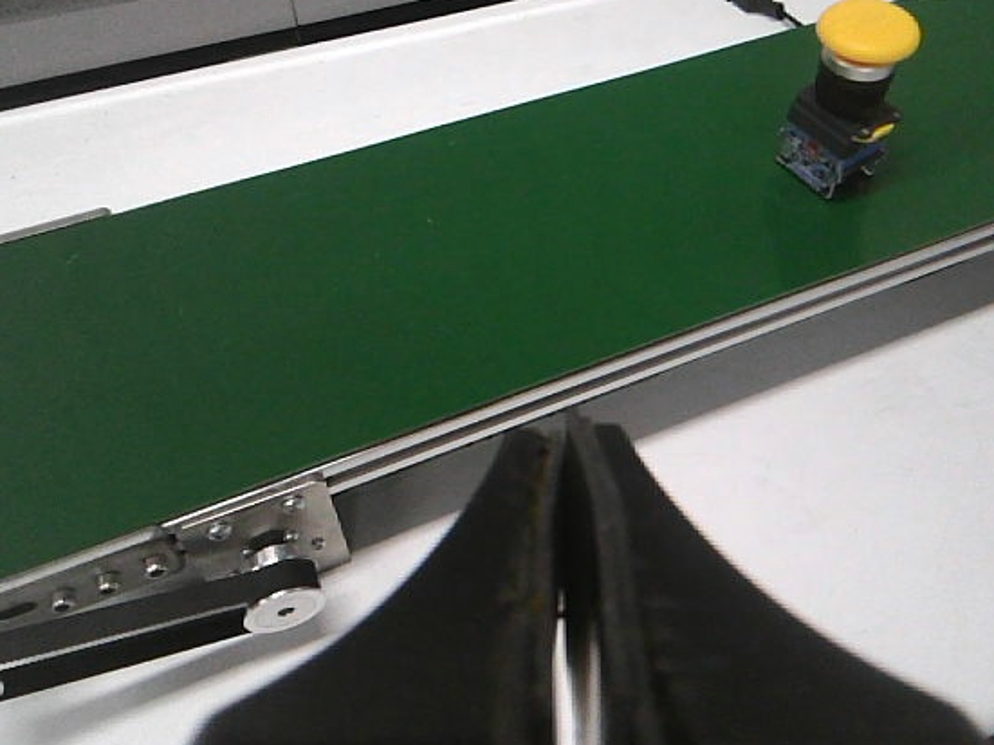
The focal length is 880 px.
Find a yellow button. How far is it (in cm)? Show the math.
Position in the image: (859, 29)
Opposite edges: (818, 31), (919, 31)
Apparent span = 919 - 818 = 101 px
Actual span ≈ 3.5 cm
Distance from the camera = focal length · actual span / apparent span = 880 · 3.5 / 101 = 30.5 cm
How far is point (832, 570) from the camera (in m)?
0.346
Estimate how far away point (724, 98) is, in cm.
42.0
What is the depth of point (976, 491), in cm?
36.7
